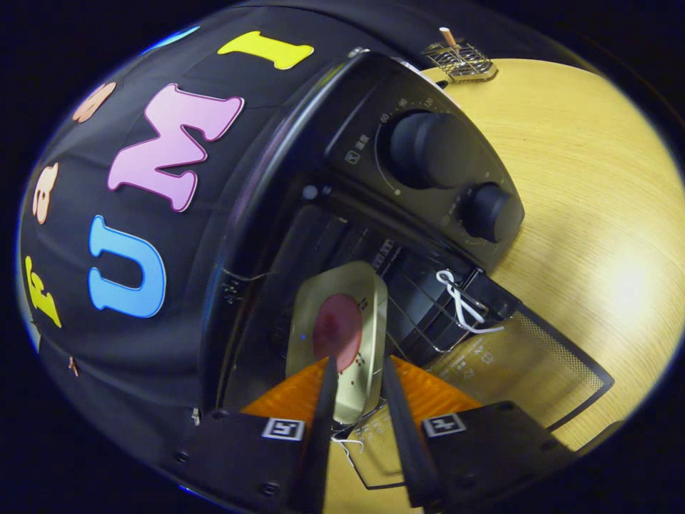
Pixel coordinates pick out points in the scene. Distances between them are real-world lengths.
Length of the straight line joining point (424, 254) and point (362, 201)? Tell me briefly. -> Straight-line distance, point (424, 254) to point (362, 201): 0.058 m.
Check which of point (350, 182) and point (462, 247) is farther from the camera. Use a full sentence. -> Of point (350, 182) and point (462, 247), the more remote from the camera is point (462, 247).
Is the separation between point (424, 254) and the camera under 0.2 m? True or false? -> true
How far is point (350, 182) away from point (462, 247)? Use a full sentence. -> distance from point (350, 182) to point (462, 247) is roughly 0.086 m
